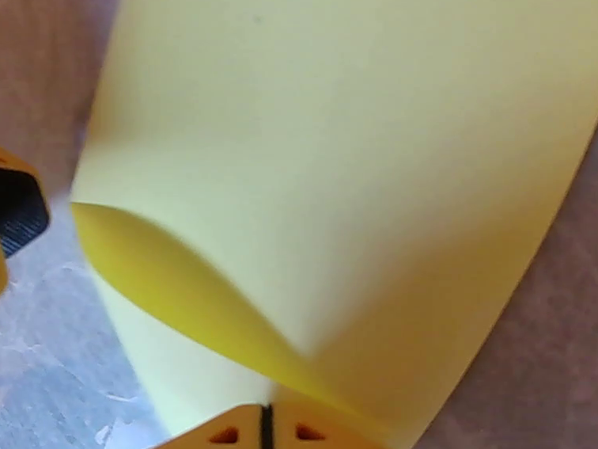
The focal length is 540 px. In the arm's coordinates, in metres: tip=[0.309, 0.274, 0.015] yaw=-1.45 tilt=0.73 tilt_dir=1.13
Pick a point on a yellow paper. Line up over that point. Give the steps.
Yellow paper: at (373, 24)
Spot straight below the gripper: (303, 383)
Offset right in the image ~ 0.014 m
Offset up in the image ~ 0.069 m
Image right, in the arm's axes = (cos(yaw), sin(yaw)) = (cos(-1.45), sin(-1.45)) = (0.121, -0.993)
Image up, in the arm's axes = (-sin(yaw), cos(yaw)) = (0.993, 0.121)
Move = offset right * image right + offset up * image up = 0.014 * (0.121, -0.993) + 0.069 * (0.993, 0.121) = (0.070, -0.006) m
Target = tip + move = (0.309, 0.274) + (0.070, -0.006) = (0.379, 0.268) m
Distance to move = sqrt(0.070**2 + (-0.006)**2) = 0.070 m
Lined up before moving (within 0.02 m)? 0.070 >= 0.02, so no
